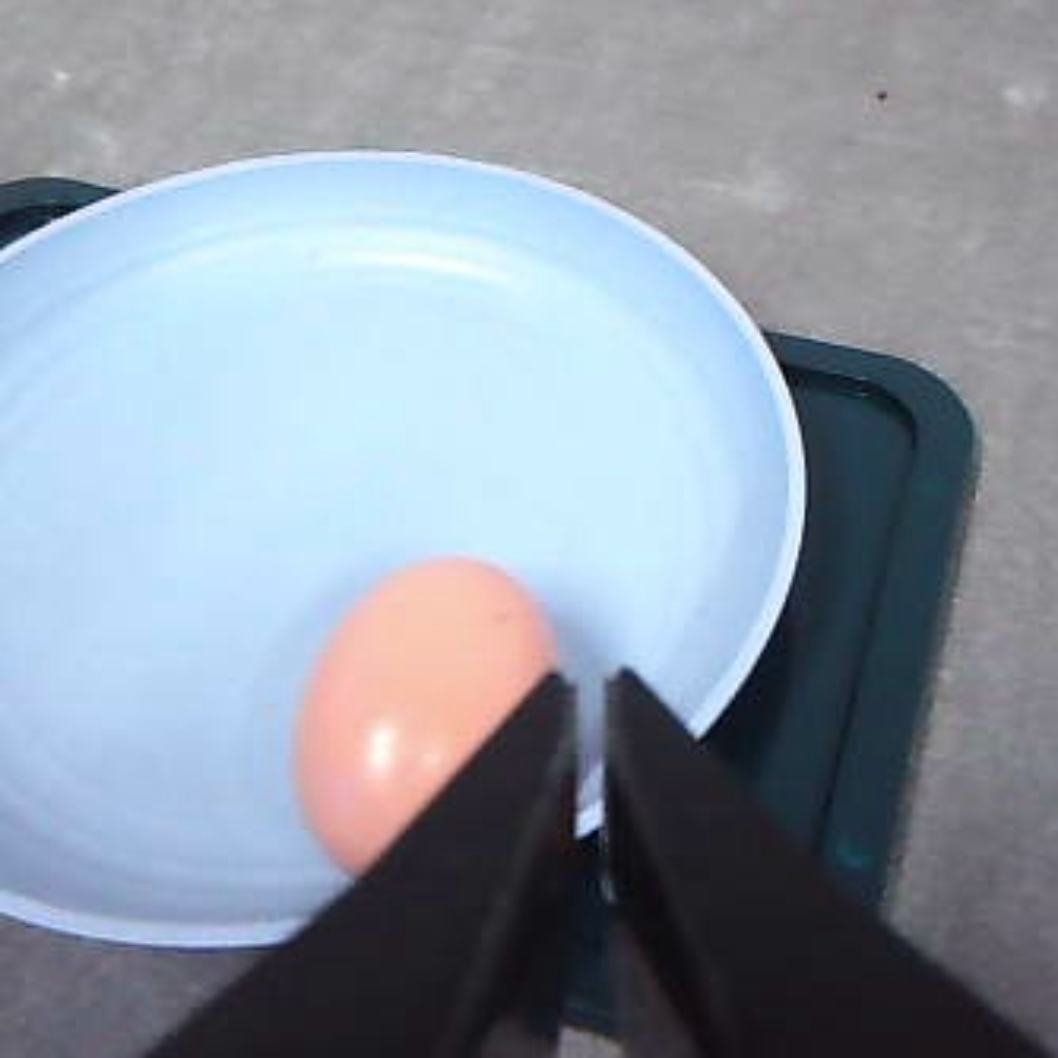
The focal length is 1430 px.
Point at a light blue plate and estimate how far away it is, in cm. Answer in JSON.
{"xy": [150, 505], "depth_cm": 31.2}
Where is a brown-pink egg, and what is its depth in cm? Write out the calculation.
Location: (416, 711)
Endpoints: (301, 801), (509, 574)
Apparent size = √((509 − 301)² + (801 − 574)²) = 308 px
True size ≈ 5.1 cm
Distance = focal length × true size ÷ apparent size = 1430 × 5.1 ÷ 308 = 23.7 cm
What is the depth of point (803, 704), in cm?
27.7
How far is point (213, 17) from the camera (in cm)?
46.5
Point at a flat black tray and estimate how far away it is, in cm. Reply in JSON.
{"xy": [872, 568], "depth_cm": 29.9}
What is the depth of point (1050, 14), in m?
0.45
